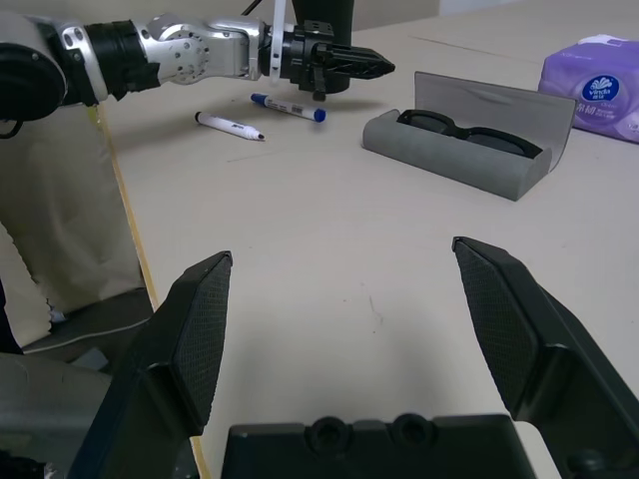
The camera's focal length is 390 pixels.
What's the distance between pixel [553, 438] and the blue-capped white marker at [289, 107]?
[A] 0.457 m
[B] 0.721 m
[C] 0.290 m
[D] 1.137 m
A
Estimate depth: pixel [307, 169].
[A] 0.228 m
[B] 0.594 m
[C] 0.141 m
[D] 0.368 m
D
Quick one: depth of the blue-capped white marker at [289, 107]?
[A] 0.229 m
[B] 0.482 m
[C] 0.109 m
B
Looking at this photo, what's the depth of pixel [523, 200]?
[A] 0.304 m
[B] 0.450 m
A
